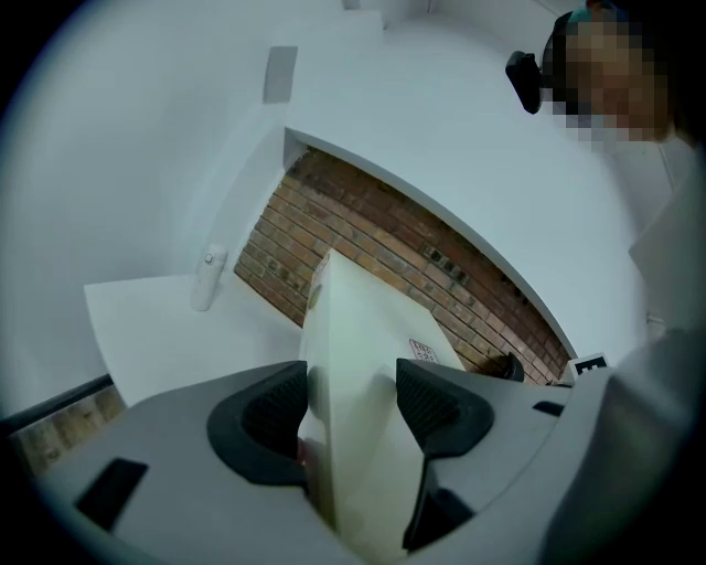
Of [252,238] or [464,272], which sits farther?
[252,238]

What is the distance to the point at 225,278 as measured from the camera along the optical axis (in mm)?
654

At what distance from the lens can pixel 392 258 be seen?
0.67m

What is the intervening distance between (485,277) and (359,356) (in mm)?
791

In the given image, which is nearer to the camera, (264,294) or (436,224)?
(436,224)

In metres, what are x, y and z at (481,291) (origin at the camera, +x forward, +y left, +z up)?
(0.634, -0.574, -0.049)

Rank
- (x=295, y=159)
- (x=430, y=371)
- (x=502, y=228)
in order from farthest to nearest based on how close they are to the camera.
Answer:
(x=295, y=159), (x=502, y=228), (x=430, y=371)

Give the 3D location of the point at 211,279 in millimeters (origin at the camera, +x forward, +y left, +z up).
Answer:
(401, 413, 4)

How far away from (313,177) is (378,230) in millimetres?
388

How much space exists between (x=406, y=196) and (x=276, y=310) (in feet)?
2.51

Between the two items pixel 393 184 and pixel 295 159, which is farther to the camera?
pixel 295 159

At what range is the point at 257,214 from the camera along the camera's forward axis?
0.71 metres

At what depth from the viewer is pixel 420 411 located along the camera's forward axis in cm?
6.7

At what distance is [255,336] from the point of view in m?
0.51

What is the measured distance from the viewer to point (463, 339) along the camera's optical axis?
0.66 meters

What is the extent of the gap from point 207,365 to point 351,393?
44.6 cm

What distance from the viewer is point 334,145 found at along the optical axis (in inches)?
19.87

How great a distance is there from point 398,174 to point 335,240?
13.72 inches

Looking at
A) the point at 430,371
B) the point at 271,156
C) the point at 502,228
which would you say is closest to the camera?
the point at 430,371

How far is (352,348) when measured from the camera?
10.4 cm

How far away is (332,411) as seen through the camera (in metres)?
0.07

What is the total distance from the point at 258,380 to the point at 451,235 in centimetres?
77.2

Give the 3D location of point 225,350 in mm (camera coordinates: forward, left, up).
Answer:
(383, 358, -196)
